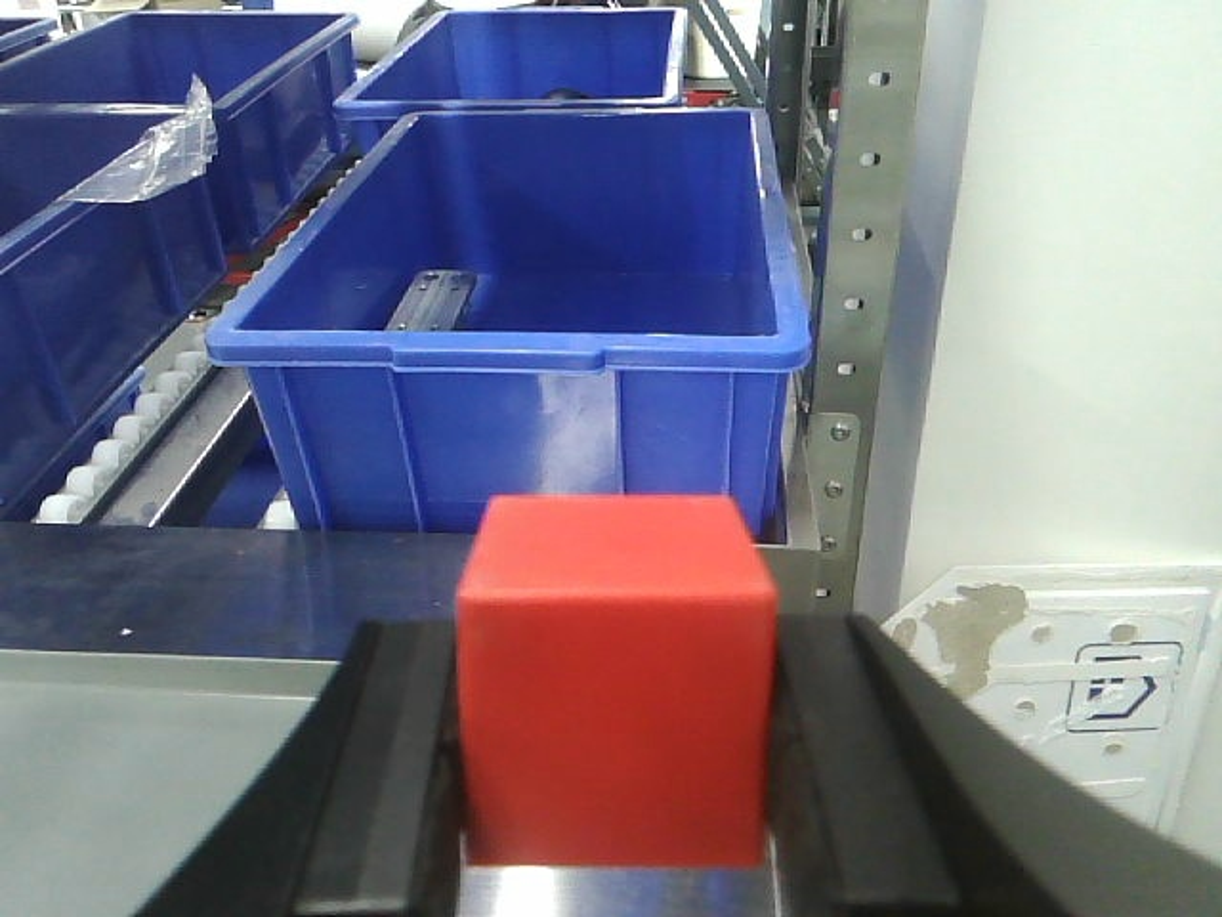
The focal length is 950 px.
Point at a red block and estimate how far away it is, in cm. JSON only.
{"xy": [617, 616], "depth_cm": 9.7}
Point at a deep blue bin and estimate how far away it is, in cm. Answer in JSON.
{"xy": [493, 58], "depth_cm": 128.6}
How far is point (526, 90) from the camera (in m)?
1.30
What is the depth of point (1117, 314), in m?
0.71
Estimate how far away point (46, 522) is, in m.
0.67
